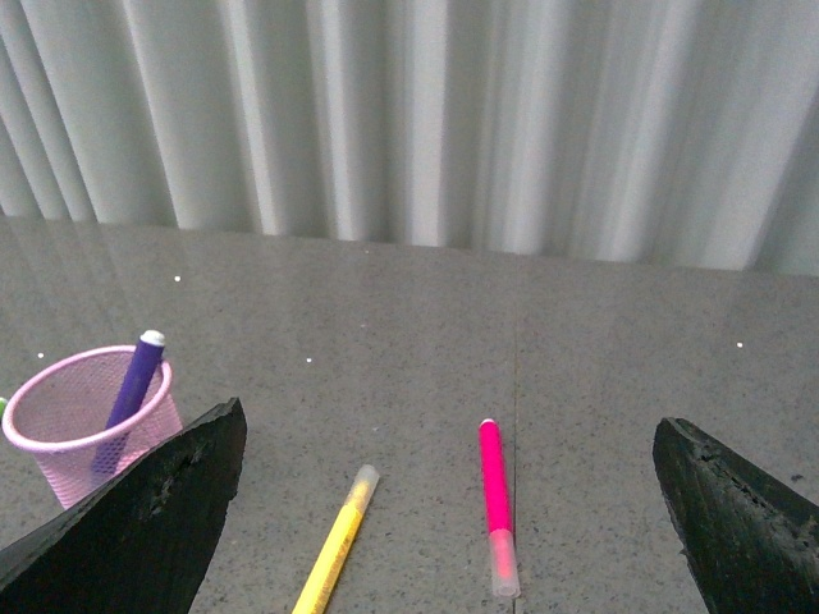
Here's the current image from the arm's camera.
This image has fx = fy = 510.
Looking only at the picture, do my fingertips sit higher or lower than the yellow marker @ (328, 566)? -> higher
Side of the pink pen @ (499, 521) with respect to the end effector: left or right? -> right
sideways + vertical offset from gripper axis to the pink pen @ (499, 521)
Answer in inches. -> right by 1.9 in and down by 8.2 in
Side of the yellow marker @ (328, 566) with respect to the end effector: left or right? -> left
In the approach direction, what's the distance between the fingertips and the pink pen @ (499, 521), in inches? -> 5.5 in
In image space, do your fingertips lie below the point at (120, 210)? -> yes
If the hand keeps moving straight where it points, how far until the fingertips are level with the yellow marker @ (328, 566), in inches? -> 4.2 in
